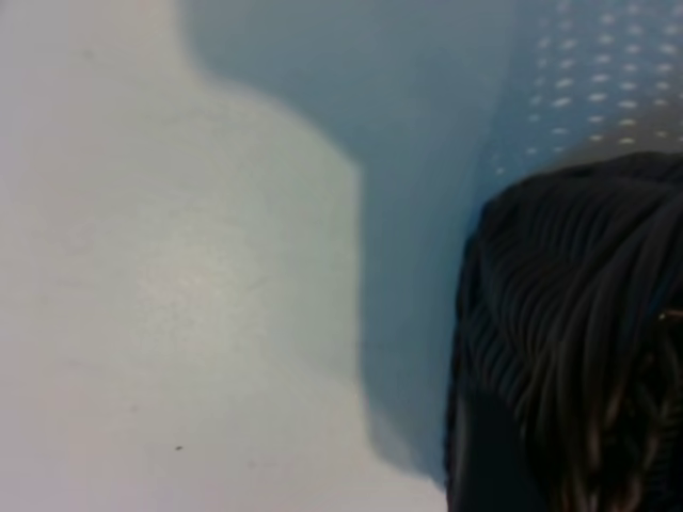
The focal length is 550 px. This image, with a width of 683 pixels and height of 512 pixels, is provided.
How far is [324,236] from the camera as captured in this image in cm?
17.0

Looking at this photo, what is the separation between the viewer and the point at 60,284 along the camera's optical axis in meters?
0.157

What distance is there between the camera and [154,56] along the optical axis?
135mm

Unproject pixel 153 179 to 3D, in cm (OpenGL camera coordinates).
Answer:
(-5.3, 1.7, -14.9)

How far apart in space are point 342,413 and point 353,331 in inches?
1.47

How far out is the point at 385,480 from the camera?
0.754 feet

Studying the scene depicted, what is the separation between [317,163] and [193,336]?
0.069 m

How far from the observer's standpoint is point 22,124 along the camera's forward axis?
13.6cm

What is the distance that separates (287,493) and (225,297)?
0.096 metres

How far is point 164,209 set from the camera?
0.154 meters

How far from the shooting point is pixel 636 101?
17.4 centimetres

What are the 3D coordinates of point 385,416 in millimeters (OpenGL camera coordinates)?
(14, -67, -213)

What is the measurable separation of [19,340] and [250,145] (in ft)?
0.292

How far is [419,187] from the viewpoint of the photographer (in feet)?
0.559

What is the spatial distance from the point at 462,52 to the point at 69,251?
12.1 centimetres

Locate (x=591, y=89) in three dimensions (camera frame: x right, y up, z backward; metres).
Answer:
(0.074, 0.046, -0.168)

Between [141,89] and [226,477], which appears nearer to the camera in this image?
[141,89]

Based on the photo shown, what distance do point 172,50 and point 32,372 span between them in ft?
0.349

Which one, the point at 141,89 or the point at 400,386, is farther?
the point at 400,386

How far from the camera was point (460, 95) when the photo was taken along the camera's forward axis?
0.522 ft

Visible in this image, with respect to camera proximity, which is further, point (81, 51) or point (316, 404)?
point (316, 404)
